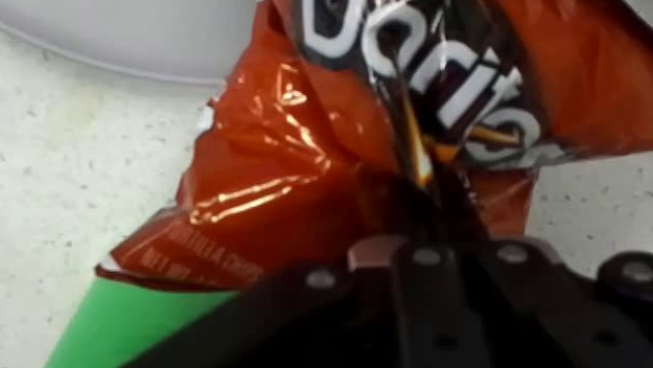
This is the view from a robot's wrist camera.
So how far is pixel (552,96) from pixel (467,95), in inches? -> 0.7 in.
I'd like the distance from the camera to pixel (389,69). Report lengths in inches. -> 5.5 in.
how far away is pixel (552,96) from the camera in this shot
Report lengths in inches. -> 5.8 in.
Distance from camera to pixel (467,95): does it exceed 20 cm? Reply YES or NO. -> NO.
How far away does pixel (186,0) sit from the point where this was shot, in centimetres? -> 23.0 cm.
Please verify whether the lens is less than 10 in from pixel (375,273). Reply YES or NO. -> YES.
